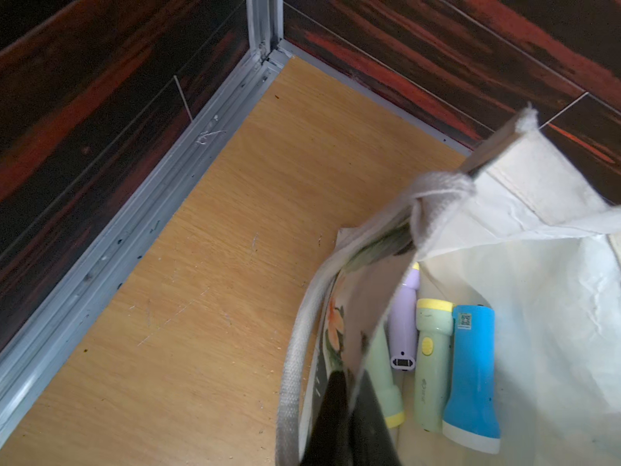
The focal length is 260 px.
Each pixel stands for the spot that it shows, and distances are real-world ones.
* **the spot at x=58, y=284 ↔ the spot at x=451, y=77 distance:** 22.6 in
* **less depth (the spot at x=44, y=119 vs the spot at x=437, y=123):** The spot at x=44, y=119
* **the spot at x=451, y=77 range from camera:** 14.4 in
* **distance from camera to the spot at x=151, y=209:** 14.5 in
